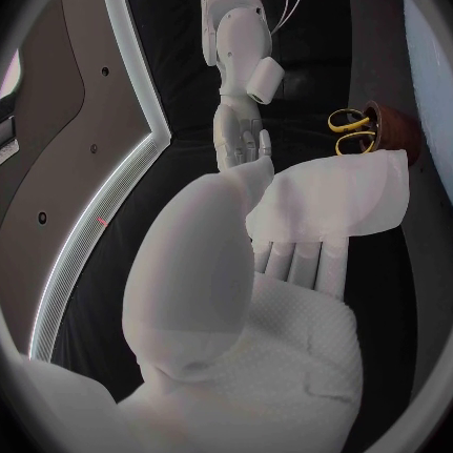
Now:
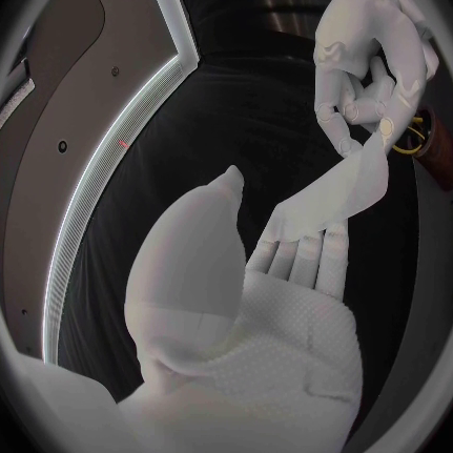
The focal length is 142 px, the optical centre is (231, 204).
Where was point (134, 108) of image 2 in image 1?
[111, 185]
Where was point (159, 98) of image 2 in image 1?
[135, 175]
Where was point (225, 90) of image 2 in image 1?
[196, 162]
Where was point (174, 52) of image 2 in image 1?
[148, 130]
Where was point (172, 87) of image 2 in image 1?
[148, 164]
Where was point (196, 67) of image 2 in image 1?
[168, 144]
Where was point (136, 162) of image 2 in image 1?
[115, 239]
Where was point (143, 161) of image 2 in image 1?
[122, 238]
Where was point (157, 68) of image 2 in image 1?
[132, 146]
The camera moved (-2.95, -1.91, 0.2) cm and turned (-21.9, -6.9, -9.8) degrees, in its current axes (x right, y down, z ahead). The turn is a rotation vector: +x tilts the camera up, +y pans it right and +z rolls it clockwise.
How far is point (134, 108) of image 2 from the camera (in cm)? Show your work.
In image 1: (111, 185)
Lens distortion: too large to triangulate
Depth by eye ≈ 97.0 cm
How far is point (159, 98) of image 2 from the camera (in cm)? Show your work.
In image 1: (135, 175)
Lens distortion: too large to triangulate
Depth by eye ≈ 110.7 cm
